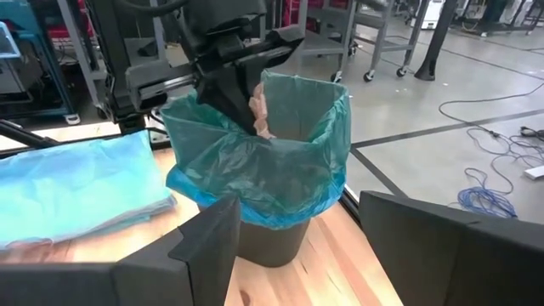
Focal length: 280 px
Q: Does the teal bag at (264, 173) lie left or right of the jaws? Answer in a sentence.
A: The teal bag at (264, 173) lies to the gripper's left.
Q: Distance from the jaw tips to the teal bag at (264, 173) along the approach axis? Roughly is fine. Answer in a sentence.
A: The forward offset of the teal bag at (264, 173) from the gripper's fingertips along the approach axis is 14 centimetres.
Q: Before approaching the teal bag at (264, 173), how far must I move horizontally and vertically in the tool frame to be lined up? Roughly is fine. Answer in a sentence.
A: To line the gripper up with the teal bag at (264, 173) in its own frame, it should move 2 centimetres left and 5 centimetres down.
